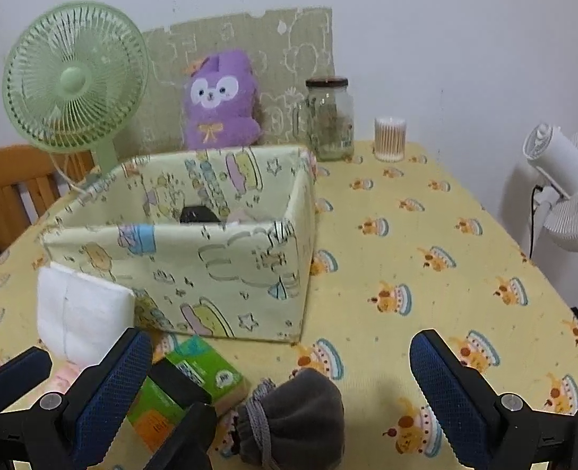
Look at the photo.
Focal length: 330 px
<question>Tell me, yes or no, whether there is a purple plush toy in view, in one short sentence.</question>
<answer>Yes, there is a purple plush toy in view.</answer>
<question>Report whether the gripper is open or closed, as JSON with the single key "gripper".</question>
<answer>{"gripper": "open"}</answer>
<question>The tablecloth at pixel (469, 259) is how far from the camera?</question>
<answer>~29.3 centimeters</answer>
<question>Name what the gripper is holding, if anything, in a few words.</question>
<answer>Nothing is being held.</answer>
